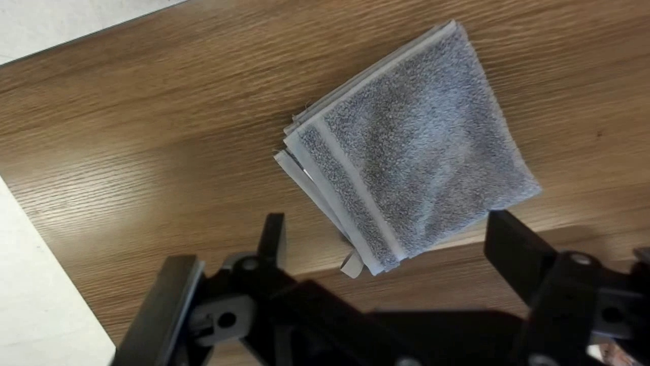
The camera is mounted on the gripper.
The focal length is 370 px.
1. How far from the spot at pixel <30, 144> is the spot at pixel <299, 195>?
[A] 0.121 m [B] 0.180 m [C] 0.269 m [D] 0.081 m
C
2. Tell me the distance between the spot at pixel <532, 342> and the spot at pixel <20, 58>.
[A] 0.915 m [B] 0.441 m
B
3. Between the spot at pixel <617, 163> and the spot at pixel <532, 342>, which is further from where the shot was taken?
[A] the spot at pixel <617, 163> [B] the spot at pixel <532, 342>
A
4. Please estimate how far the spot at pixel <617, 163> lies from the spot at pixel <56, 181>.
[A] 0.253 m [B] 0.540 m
B
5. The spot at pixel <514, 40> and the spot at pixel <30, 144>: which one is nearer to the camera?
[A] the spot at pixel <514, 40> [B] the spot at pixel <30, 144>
A
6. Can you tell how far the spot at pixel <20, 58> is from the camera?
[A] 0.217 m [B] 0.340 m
B
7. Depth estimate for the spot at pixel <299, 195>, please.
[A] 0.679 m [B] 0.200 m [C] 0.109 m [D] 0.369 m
D
